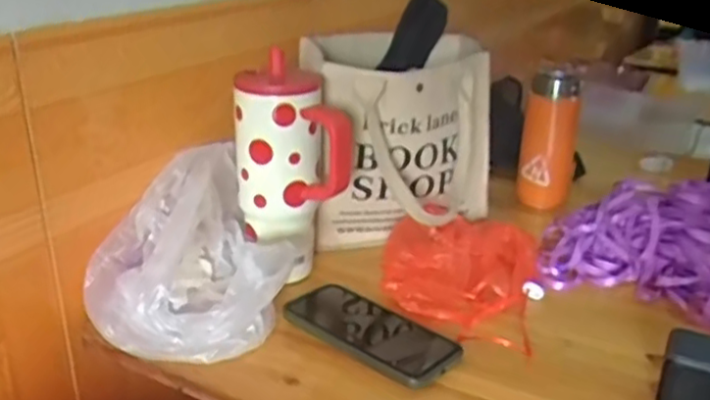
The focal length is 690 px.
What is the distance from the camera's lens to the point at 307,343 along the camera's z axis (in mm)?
639

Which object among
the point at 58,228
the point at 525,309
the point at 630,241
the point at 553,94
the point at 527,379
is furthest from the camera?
the point at 553,94

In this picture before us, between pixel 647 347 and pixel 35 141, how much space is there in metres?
0.59

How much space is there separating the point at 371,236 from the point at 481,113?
19.5 centimetres

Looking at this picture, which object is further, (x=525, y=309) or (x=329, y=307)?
(x=329, y=307)

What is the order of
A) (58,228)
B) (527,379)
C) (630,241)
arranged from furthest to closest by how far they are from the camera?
(630,241) → (58,228) → (527,379)

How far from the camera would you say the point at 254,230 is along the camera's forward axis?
0.73m

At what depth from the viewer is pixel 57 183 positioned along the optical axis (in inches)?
25.04

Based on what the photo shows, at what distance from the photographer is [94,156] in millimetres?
684

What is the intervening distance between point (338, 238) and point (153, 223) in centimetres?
22.7

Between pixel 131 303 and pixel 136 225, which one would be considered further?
pixel 136 225

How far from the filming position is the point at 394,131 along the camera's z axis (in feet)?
2.47

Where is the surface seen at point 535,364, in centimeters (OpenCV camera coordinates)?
(15.8, 14.3, 60.3)

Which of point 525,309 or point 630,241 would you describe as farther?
point 630,241

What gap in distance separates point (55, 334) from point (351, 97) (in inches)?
14.78

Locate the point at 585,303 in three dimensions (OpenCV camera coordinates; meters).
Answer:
(0.236, 0.106, 0.707)

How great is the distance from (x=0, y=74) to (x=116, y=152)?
0.525 ft

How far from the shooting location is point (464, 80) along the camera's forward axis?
794mm

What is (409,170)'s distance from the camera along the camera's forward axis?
2.583 feet

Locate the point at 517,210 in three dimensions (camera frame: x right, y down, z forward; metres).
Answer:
(0.221, 0.014, 0.939)

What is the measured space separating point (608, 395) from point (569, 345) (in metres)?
0.07

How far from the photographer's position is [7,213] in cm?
59.5

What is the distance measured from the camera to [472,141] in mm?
799
